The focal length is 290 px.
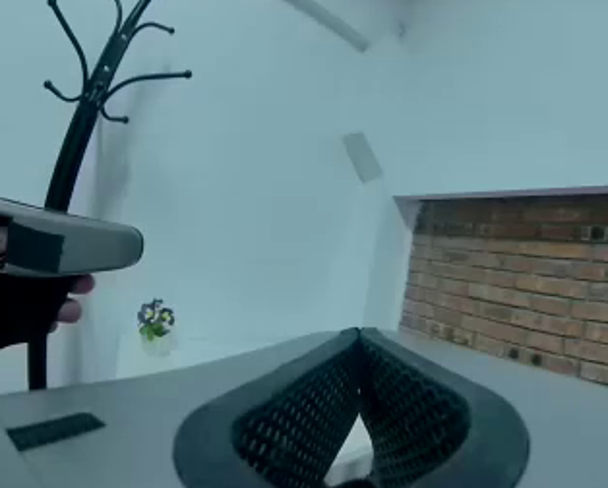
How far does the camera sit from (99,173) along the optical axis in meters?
0.80

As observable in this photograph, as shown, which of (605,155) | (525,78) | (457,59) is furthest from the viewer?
(457,59)

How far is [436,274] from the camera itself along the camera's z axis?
3.637ft

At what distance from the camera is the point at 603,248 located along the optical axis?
23.11 inches

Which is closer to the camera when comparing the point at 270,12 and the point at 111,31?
the point at 111,31

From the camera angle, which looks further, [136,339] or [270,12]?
[270,12]

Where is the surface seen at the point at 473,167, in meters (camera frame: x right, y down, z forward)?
(0.570, -0.248, 0.859)

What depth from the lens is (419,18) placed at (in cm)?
115.6

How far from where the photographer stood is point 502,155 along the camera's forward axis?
766 millimetres

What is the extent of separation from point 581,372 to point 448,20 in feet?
4.90

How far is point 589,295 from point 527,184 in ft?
1.26

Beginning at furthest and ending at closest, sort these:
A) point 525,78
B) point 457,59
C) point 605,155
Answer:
1. point 457,59
2. point 525,78
3. point 605,155

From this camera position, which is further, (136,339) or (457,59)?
(457,59)

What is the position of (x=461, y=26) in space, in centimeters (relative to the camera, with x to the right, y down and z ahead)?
(66.0, -93.5, 92.4)

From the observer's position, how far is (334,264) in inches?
48.68

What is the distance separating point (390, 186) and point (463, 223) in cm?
34.3

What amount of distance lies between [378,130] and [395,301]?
739 millimetres

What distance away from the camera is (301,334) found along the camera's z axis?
118.0 centimetres

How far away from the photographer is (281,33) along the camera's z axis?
1.01 meters

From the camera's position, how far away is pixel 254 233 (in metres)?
1.06

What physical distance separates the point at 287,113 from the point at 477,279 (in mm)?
958

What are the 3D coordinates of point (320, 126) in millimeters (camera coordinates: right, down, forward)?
(58, -482, 1149)

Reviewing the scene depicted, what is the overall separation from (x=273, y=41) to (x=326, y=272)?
96.3cm
